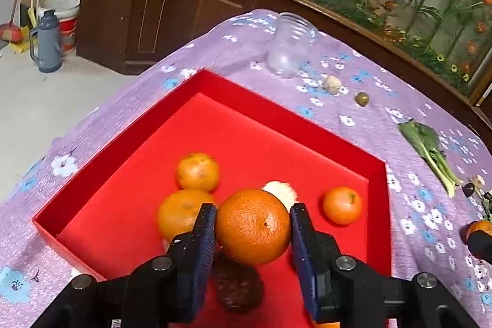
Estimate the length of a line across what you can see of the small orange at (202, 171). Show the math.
Real span ≈ 3.2 cm
Opposite edges: (177, 168), (219, 174)
Span in pixels = √((219 - 177)² + (174 - 168)²) = 42 px
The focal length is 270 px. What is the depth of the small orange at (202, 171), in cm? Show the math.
Depth = focal length × real span / span in pixels = 270 × 3.2 / 42 = 20.6 cm
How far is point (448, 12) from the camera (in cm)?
108.1
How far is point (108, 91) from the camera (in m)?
1.33
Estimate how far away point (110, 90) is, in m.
1.33
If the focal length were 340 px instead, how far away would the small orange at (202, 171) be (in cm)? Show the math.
Depth = focal length × real span / span in pixels = 340 × 3.2 / 42 = 25.9 cm
